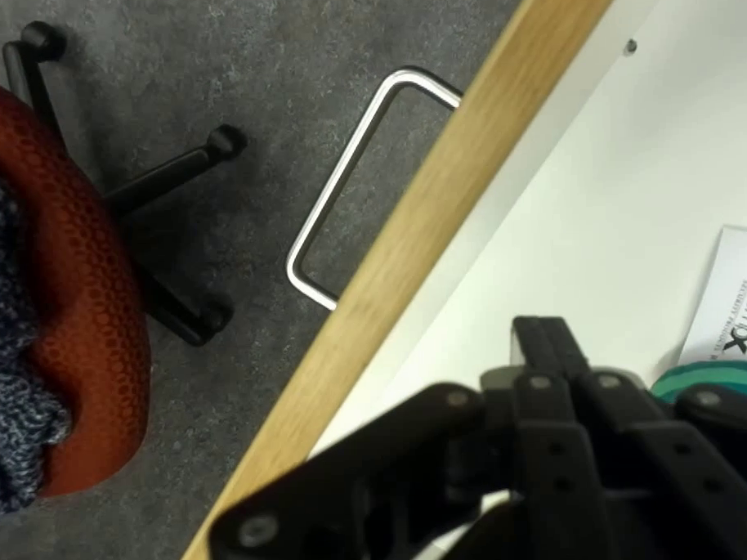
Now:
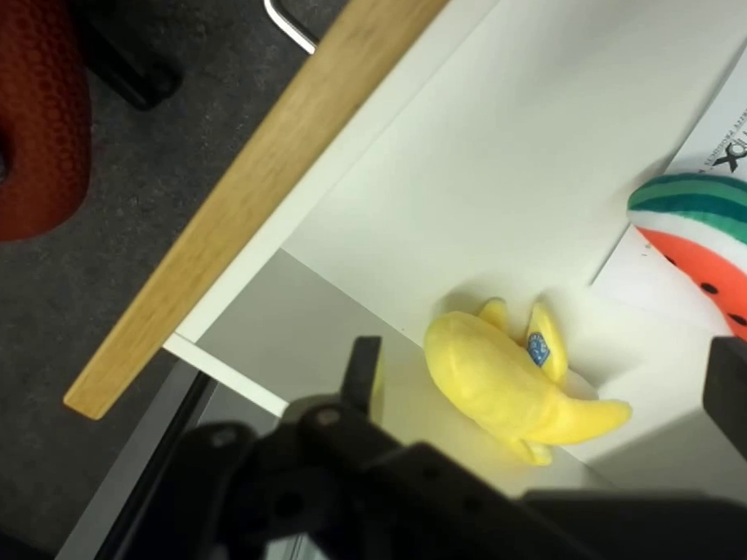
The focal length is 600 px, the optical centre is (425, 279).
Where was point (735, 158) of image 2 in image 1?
[742, 340]
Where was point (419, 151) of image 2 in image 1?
[441, 372]
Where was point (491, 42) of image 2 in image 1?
[489, 272]
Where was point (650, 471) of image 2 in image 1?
out of view
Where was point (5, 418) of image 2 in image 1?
out of view
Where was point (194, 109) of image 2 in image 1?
[245, 338]
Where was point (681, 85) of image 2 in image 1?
[670, 283]
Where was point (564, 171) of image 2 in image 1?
hidden
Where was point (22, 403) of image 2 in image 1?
out of view
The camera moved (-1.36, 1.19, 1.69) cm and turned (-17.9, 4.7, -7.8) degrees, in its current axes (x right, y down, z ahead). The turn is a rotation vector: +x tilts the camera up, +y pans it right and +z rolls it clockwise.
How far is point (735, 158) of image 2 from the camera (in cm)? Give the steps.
Match in image 1: (742, 340)
Lens distortion: small
Without the rotation = (742, 340) rotated by (17.9, -4.7, 7.8) degrees = (685, 191)
Disparity in x = 685 - 735 = -50 px
Pixels from centre = 685 - 425 = 260 px
Depth = (focal length · move right - pixels from centre · move ahead) / disparity = (600 · (-1.36) - 260 · 1.69) / (-50) = (-816 - 439.4) / (-50) = -1255.4 / (-50) = 25.1 cm
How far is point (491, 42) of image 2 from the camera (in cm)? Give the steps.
Match in image 1: (489, 272)
Lens distortion: small
Without the rotation = (489, 272) rotated by (17.9, -4.7, 7.8) degrees = (455, 85)
Disparity in y = 85 - 42 = 43 px
Pixels from centre = 85 - 279 = -194 px
Depth = (focal length · move down - pixels from centre · move ahead) / disparity = (600 · 1.19 - (-194) · 1.69) / 43 = (714 - (-327.86)) / 43 = 1041.86 / 43 = 24.2 cm
